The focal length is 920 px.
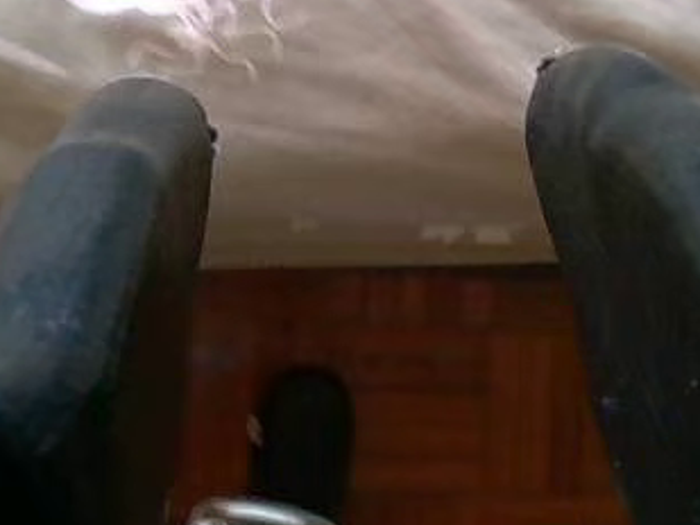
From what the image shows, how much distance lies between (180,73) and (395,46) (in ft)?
0.218

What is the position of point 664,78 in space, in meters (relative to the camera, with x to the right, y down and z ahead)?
(0.029, -0.017, 0.081)

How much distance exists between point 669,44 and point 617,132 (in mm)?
218

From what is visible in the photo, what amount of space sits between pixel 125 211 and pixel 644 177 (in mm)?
40

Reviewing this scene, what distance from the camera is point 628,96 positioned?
0.078m

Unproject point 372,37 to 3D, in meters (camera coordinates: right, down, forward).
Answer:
(0.006, -0.068, 0.270)

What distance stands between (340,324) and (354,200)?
429 millimetres

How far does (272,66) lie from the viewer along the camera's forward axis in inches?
10.75

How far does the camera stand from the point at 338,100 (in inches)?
10.94

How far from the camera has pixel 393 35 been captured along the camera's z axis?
0.886ft

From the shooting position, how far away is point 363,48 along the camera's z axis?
10.68 inches

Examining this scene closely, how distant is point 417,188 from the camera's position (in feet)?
0.977

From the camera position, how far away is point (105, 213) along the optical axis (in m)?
0.065

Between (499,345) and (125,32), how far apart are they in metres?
0.513

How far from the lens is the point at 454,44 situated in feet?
0.889

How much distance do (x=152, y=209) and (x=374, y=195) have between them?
23.3 cm

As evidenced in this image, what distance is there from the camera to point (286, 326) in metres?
0.724

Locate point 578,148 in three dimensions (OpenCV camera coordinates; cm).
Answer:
(2.1, -1.1, 8.3)
